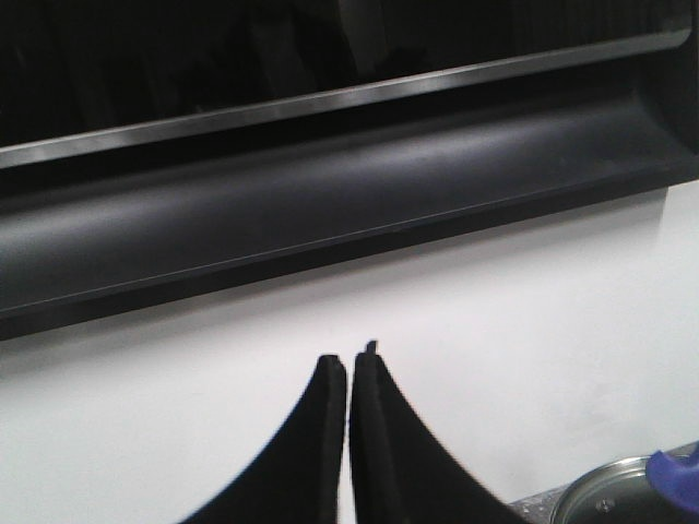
1. How far does the camera sit from the point at (335, 64)?
It's 46.5 cm away.
2. Roughly how far is the point at (552, 141) from the point at (335, 64) in the actual scene?
Around 20.6 cm, point to point.
3. Nearer to camera: the point at (232, 72), or the point at (497, 355)?
It's the point at (232, 72).
4. How far does the point at (552, 141) lie from the point of view of this shot?
48.8 cm, roughly.
